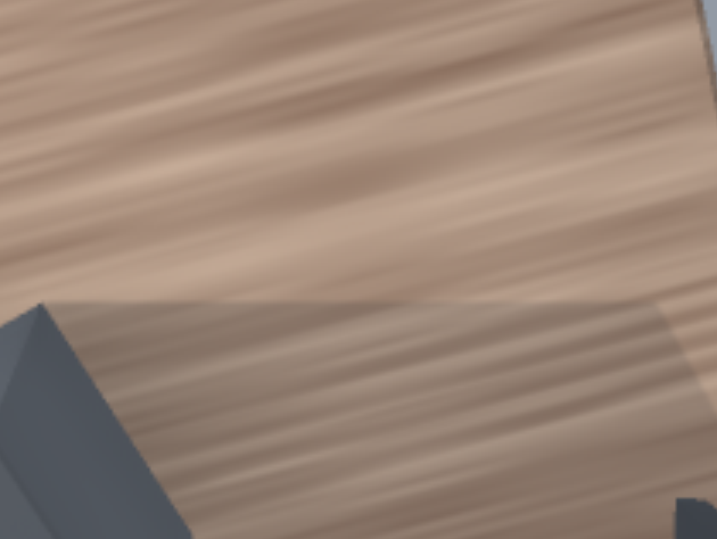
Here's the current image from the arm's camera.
* **sensor-to-spot at (493, 325) distance:** 29.4 cm
* **camera range to the spot at (172, 479):** 29.6 cm
* **more distant: the spot at (104, 520) or the spot at (418, 237):** The spot at (418, 237)
* **distance camera to the spot at (667, 189):** 29.0 cm
